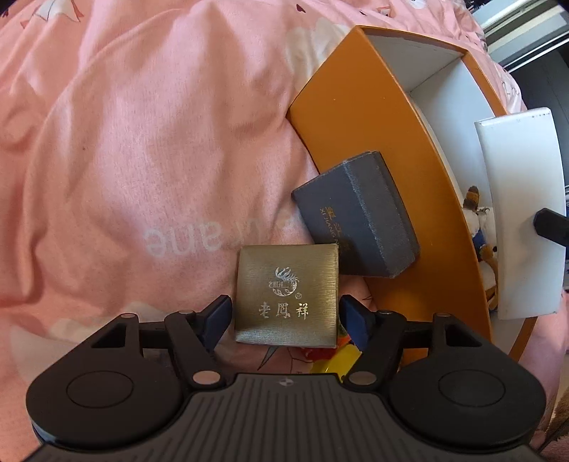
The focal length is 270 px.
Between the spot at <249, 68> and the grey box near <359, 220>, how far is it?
Just about 145 millimeters.
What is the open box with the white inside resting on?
a pink bedcover
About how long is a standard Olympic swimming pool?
A standard Olympic swimming pool is 50 metres long.
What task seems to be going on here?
sorting or packing boxed items
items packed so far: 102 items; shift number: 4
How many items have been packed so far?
So far, 102 items have been packed.
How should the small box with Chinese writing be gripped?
gently by opposite sides, without crushing it
